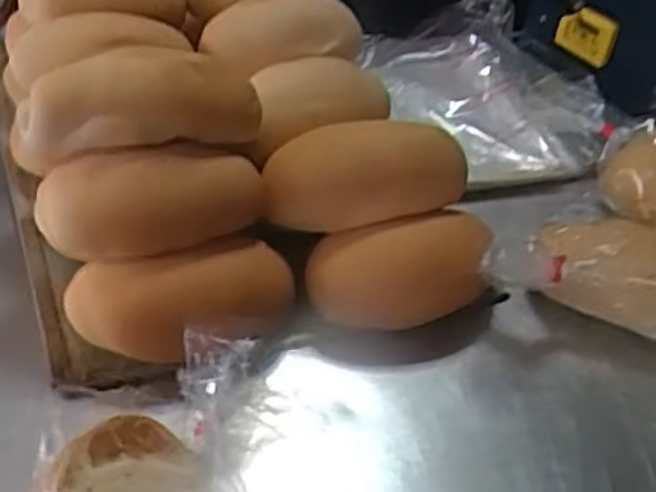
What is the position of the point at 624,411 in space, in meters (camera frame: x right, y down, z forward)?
(0.191, 0.107, 0.548)

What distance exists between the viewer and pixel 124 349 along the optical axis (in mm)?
521

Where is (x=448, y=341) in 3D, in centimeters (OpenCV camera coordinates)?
(8.2, 6.5, 58.0)

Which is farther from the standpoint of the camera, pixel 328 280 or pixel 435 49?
pixel 435 49

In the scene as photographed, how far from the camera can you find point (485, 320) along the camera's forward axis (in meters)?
0.60

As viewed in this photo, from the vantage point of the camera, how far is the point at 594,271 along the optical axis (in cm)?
58.4

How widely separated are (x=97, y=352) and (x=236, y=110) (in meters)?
0.18

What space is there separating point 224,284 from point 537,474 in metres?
0.22

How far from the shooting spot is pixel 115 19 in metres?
0.66

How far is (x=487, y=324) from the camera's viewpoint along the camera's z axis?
0.60m

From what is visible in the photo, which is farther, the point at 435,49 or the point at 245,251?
the point at 435,49

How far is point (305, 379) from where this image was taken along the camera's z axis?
523 mm

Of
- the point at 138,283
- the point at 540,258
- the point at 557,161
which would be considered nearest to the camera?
the point at 138,283

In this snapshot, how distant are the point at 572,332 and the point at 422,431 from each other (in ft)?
0.50

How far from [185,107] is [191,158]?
33mm

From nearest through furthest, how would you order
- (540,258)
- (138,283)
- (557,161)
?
(138,283)
(540,258)
(557,161)

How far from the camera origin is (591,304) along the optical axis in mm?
597

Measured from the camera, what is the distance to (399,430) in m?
0.52

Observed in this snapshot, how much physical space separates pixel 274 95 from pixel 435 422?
10.15 inches

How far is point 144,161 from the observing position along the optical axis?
1.698ft

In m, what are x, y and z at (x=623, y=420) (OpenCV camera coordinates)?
(0.188, 0.112, 0.543)
